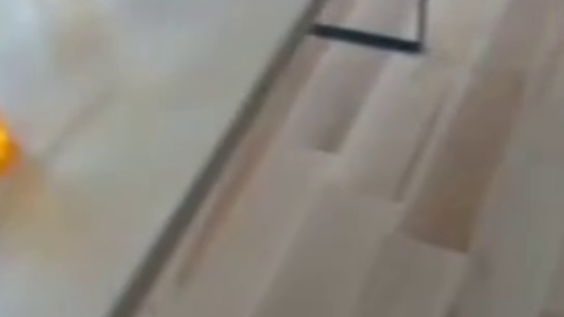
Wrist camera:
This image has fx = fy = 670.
> Find the real distance, not the image one, between the point at (533,260) and the point at (285,40). I need it in centimetres.
18.1
> What depth would a depth sensor at the camera report for the point at (533,260), in centimetres?
33.7
> The point at (115,173) vs the point at (312,315): is the first one nearer the camera?
Yes.
> Give the depth of the point at (268,247) relative to the camera. I need it in centimetres.
36.7
> Nearer to camera: the point at (285,40), or the point at (469,289)?
point at (285,40)
